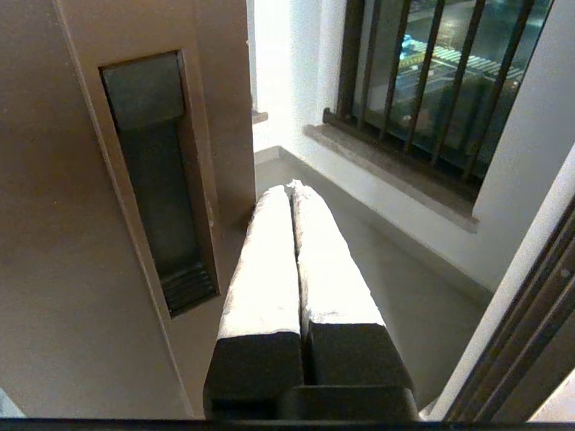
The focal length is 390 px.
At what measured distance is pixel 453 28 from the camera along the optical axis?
4.666ft

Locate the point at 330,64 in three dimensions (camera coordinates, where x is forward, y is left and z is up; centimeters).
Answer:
(179.7, -19.0, 68.2)

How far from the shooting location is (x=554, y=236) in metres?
0.65

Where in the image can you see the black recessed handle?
[156, 179]

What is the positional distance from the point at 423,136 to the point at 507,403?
3.647 ft

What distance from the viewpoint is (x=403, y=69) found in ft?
5.30

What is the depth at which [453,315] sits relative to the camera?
4.505ft

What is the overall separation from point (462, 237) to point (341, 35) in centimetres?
98.2

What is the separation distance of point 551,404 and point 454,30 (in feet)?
3.94

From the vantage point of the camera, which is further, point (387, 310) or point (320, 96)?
point (320, 96)

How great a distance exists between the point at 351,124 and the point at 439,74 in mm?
447

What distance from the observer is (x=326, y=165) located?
1917 millimetres

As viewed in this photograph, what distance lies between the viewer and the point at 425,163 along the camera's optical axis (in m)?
1.60

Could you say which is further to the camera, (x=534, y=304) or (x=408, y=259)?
(x=408, y=259)

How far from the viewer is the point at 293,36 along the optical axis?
1.85 m

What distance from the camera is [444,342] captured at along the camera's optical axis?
4.235 feet

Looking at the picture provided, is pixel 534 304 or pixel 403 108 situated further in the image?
pixel 403 108

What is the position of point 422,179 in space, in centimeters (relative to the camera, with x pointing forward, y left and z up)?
(155.6, -51.3, 13.7)
